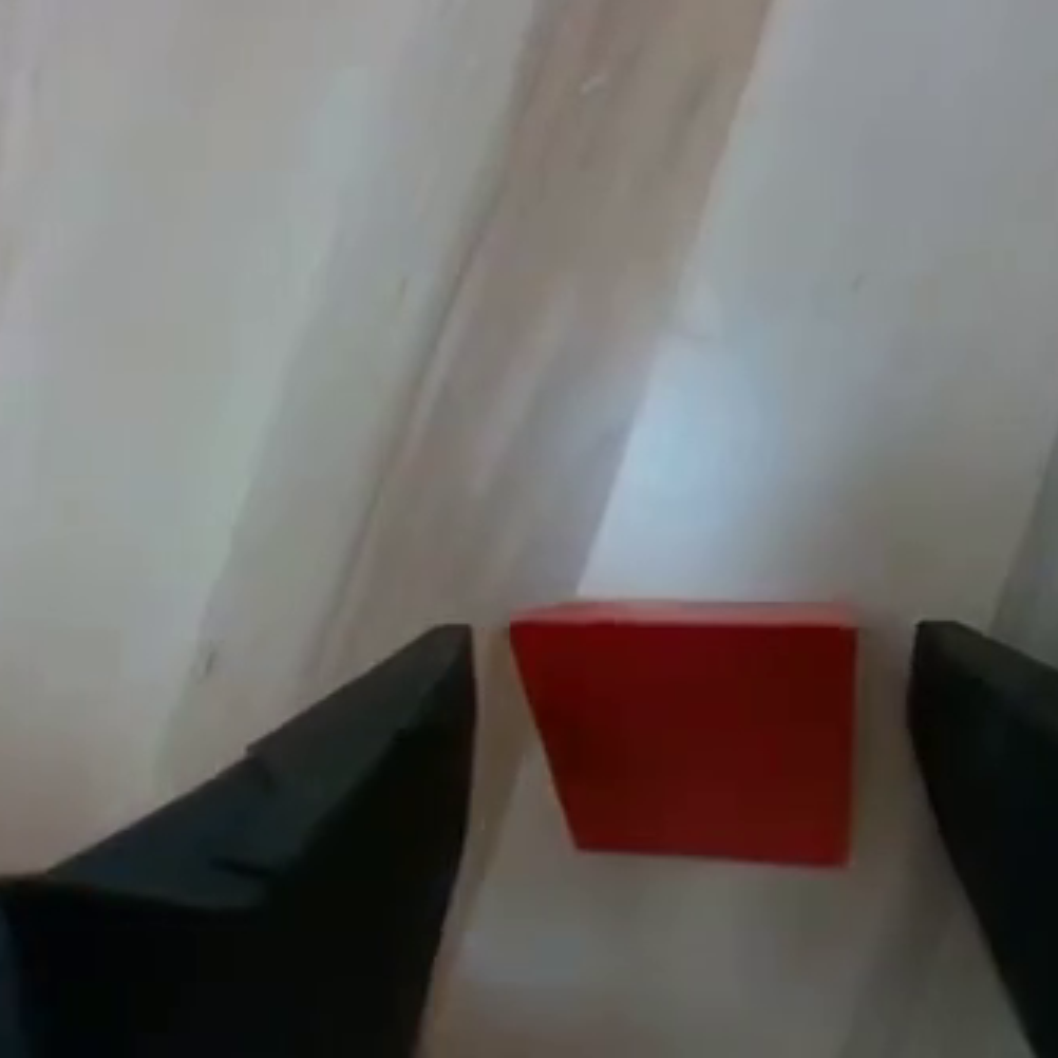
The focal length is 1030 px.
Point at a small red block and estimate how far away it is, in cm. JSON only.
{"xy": [688, 692], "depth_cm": 10.5}
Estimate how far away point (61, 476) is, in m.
0.129
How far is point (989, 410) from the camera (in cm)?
10.6
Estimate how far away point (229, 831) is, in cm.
6.3
